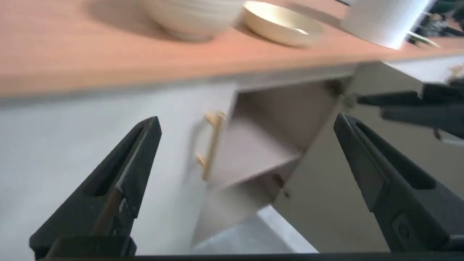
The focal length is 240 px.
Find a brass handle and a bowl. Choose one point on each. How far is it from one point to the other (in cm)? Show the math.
Brass handle: pixel (214, 118), depth ≈ 36.1 cm
Bowl: pixel (193, 19), depth ≈ 26.3 cm
Offset in the image plane ≈ 10.6 cm
Depth offset = 36.1 - 26.3 = 9.8 cm
Total distance = √(offset in the image plane² + depth offset²) = √(10.6² + 9.8²) = 14.4 cm
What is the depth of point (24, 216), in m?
0.281
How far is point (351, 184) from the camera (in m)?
0.669
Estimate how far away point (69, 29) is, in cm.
26.2
